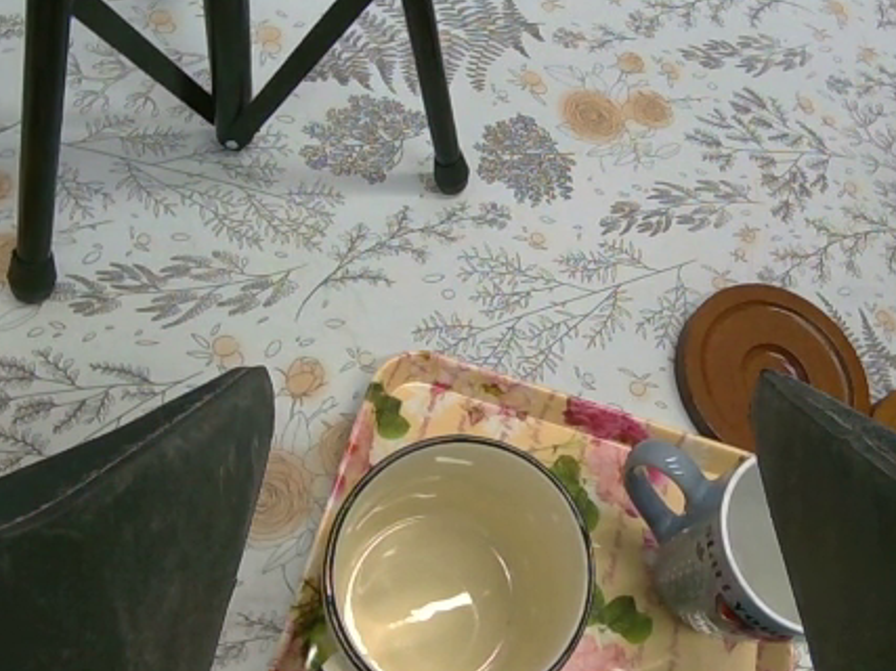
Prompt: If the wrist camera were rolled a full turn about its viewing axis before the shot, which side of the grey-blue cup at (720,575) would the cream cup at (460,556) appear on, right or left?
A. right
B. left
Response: B.

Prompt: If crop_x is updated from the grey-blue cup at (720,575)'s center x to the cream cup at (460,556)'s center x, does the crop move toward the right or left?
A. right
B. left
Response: B.

